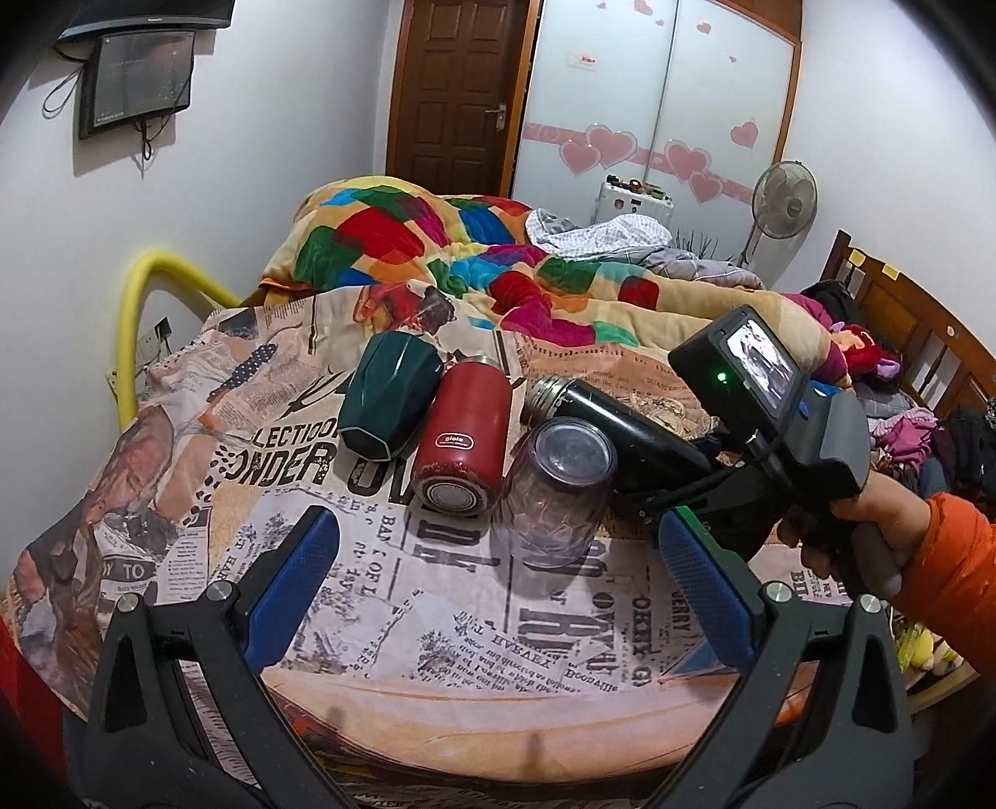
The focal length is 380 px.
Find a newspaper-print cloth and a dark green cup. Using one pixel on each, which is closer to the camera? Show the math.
Newspaper-print cloth: at (398, 597), depth ≈ 21.2 cm
Dark green cup: at (386, 398), depth ≈ 26.6 cm
Compare the depths: 21.2 < 26.6
Closer to the camera: newspaper-print cloth
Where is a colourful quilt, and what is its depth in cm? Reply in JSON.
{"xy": [473, 249], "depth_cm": 85.0}
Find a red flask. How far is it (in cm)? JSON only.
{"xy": [464, 435], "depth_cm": 24.3}
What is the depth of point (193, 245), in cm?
92.2
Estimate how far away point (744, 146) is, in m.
1.464
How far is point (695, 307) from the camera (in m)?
0.683
